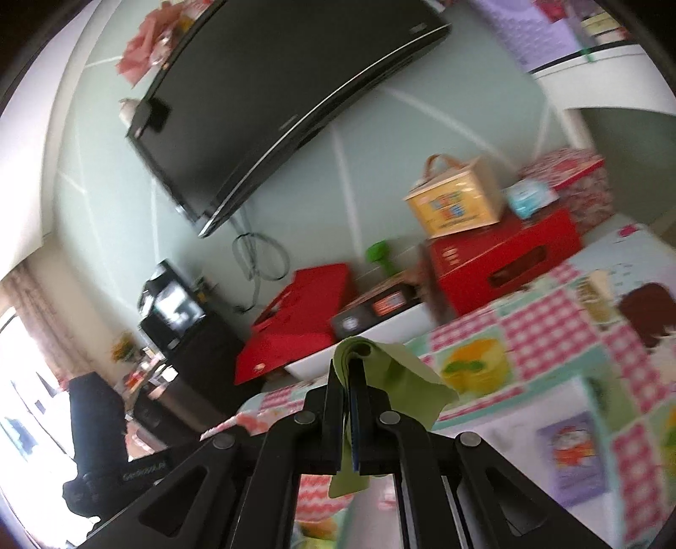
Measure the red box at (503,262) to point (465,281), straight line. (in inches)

3.5 in

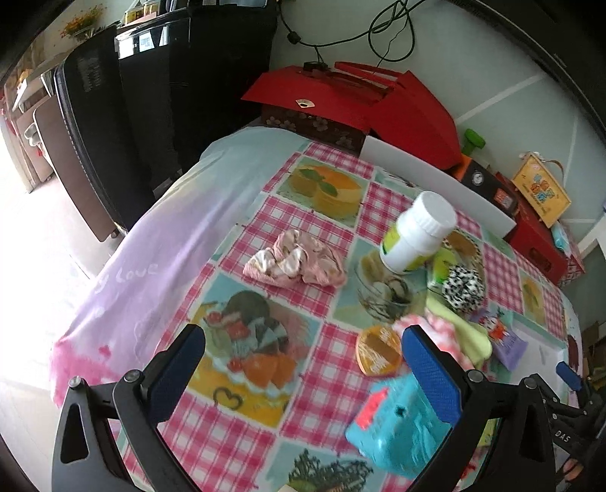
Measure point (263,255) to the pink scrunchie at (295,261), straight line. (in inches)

1.3 in

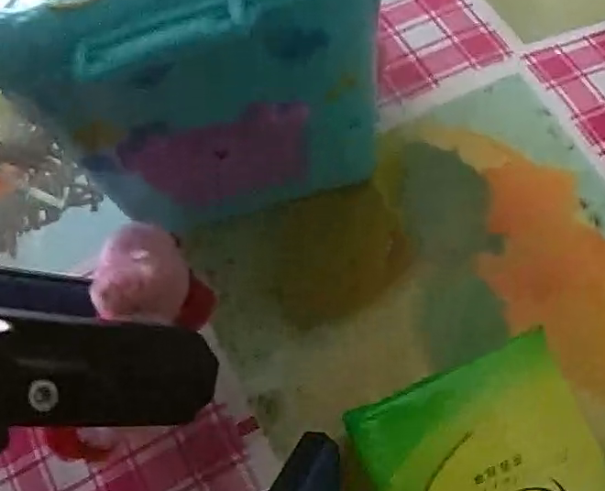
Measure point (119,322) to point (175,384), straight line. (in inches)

0.6 in

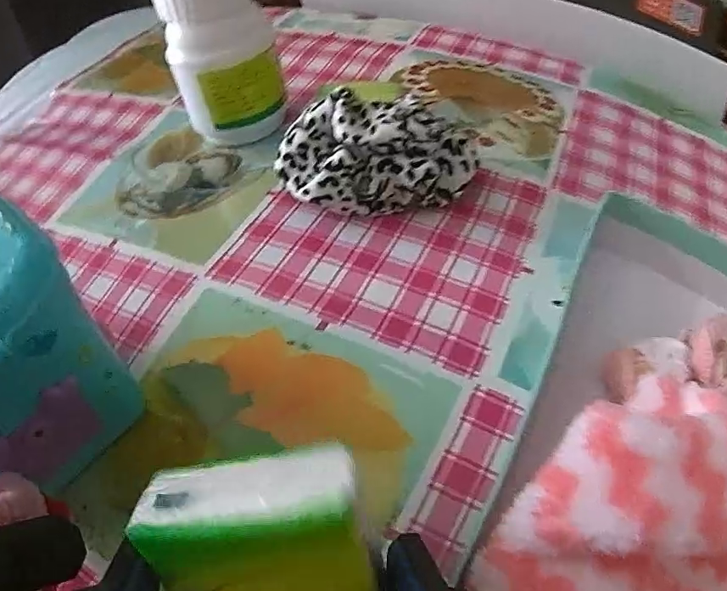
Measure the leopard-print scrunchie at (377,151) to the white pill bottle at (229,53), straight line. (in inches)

3.8 in

